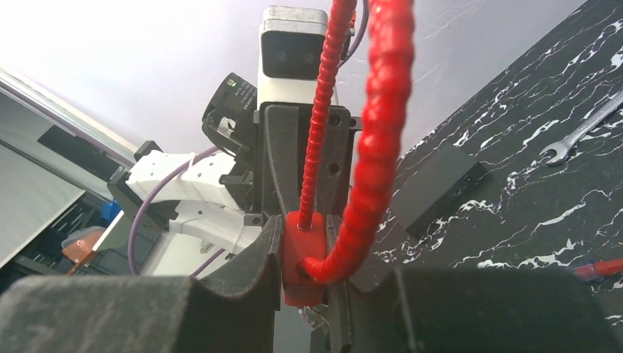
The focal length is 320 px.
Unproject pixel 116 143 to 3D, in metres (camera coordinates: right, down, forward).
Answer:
(-0.480, -0.090, 0.776)

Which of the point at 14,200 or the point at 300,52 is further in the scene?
the point at 14,200

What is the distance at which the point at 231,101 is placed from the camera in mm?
284

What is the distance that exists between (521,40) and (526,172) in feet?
1.137

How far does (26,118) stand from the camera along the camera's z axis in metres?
2.879

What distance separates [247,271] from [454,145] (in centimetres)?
55.0

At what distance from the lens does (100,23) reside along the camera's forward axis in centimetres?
65.0

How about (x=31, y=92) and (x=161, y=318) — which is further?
(x=31, y=92)

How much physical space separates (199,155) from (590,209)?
46.2 centimetres

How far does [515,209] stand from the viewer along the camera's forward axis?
416mm

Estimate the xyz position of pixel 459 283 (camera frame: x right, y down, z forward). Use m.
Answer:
(0.016, 0.011, 0.035)

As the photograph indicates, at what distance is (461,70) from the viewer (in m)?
0.672

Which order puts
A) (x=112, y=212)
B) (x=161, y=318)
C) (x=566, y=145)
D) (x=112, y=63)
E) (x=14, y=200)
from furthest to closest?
(x=112, y=212) → (x=14, y=200) → (x=112, y=63) → (x=566, y=145) → (x=161, y=318)

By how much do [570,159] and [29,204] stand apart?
3.629 m

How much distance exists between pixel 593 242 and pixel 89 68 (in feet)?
3.034

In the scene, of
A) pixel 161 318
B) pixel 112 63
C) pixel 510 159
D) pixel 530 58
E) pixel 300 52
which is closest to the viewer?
pixel 161 318

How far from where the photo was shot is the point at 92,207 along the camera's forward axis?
9.963 ft

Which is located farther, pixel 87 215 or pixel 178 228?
pixel 87 215

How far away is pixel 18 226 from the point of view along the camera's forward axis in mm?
2610

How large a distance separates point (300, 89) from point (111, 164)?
769 mm

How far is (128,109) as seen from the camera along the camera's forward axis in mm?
754

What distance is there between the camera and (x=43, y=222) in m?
2.727

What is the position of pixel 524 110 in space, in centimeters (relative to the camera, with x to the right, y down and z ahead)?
(34.0, -11.0, 50.4)
